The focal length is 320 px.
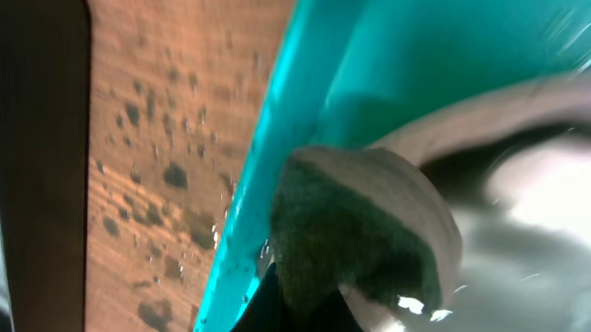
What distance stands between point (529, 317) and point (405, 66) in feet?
0.32

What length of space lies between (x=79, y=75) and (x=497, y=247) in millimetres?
178

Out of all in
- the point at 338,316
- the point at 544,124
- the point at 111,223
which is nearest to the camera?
the point at 338,316

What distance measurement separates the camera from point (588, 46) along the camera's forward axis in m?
0.07

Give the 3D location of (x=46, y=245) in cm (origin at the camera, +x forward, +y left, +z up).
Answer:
(15.9, 12.7, -4.1)

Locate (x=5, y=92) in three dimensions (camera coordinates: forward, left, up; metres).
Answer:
(0.112, 0.104, 0.026)

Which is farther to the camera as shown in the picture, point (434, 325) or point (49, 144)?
point (49, 144)

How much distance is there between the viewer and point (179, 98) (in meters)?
0.13

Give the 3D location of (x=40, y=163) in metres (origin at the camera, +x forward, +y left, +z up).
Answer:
(0.137, 0.112, 0.001)

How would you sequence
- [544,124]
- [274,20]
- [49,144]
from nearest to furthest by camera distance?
[544,124] → [274,20] → [49,144]

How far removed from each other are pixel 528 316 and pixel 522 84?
0.268ft

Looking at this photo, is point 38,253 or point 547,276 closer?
point 547,276

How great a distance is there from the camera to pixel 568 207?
8.9 centimetres

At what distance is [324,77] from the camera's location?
0.314ft

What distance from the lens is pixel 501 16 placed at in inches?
3.04

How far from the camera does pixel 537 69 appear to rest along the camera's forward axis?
0.08m

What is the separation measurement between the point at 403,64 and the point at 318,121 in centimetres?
3.1

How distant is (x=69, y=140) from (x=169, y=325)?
0.382 ft

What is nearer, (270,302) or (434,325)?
(270,302)

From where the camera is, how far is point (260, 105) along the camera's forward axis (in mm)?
116

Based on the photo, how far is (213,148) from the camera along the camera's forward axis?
130 mm

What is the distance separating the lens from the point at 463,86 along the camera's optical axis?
0.09 m
